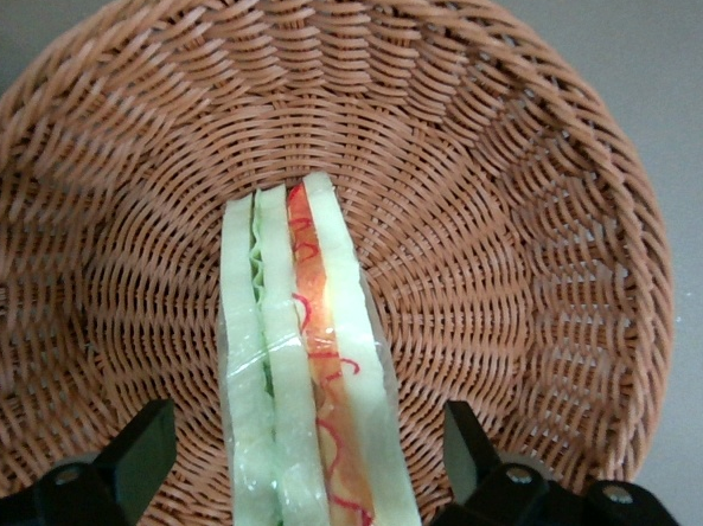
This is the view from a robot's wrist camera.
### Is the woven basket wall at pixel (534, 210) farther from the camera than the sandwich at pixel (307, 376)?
yes

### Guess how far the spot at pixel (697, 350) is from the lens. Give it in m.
0.246 meters

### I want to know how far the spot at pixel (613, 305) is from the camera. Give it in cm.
18.8 centimeters

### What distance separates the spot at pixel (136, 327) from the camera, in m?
0.220 meters

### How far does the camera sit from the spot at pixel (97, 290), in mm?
218 millimeters

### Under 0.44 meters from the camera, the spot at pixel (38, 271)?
yes

